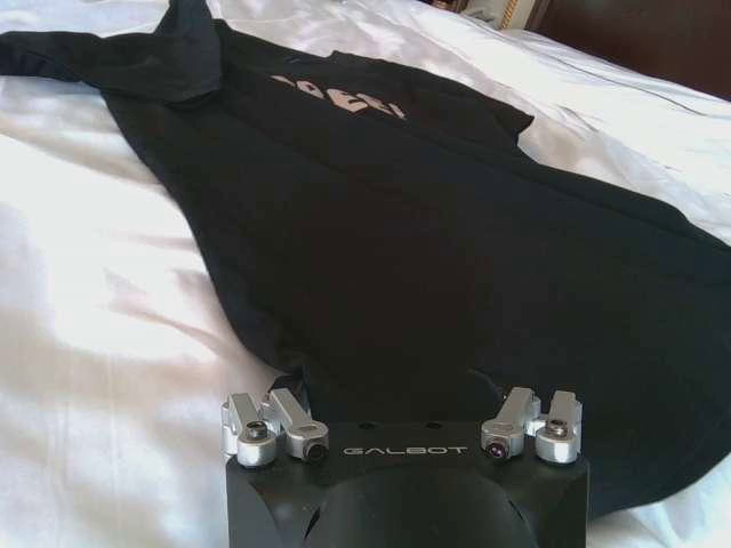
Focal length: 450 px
Which lies at a shorter distance from the camera: the spot at pixel column 57, row 469 or the T-shirt at column 434, row 263?

the spot at pixel column 57, row 469

Which one is more distant from the lens: the spot at pixel column 199, row 426 or the spot at pixel column 13, row 154?

the spot at pixel column 13, row 154

What's the distance from my viewpoint to the spot at pixel column 138, row 162? A rough figure will do. Don't use digits.

twenty-eight centimetres

